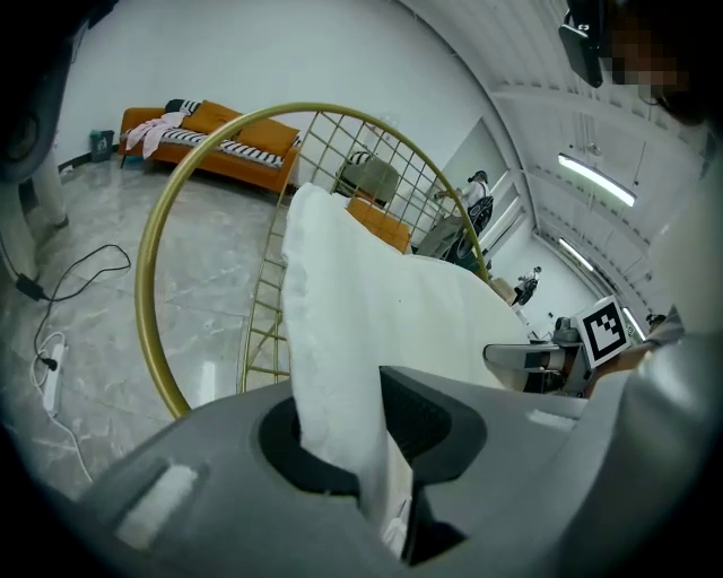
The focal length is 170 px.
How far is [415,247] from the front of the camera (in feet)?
8.445

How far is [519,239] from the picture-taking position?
4.152 meters

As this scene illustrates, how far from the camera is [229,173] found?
3.293 feet

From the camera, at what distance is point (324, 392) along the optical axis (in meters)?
0.075

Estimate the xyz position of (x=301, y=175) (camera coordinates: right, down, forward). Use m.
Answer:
(-0.771, -1.312, 1.781)

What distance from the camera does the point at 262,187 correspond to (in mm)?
1542

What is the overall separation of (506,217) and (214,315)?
5.526 m

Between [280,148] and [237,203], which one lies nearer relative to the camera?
[237,203]

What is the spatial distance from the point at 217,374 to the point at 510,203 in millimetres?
5556

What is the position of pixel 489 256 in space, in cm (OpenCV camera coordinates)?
(374.4, -82.3, 443.1)

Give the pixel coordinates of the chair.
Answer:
[140,295]

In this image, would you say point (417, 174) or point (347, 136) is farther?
point (417, 174)

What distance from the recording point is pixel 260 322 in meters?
0.655

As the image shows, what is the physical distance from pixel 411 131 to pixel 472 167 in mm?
1404

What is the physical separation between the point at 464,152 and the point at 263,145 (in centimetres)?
281.1

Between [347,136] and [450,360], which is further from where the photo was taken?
[347,136]

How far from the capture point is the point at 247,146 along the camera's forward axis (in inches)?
44.38

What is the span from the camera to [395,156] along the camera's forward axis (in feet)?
6.188
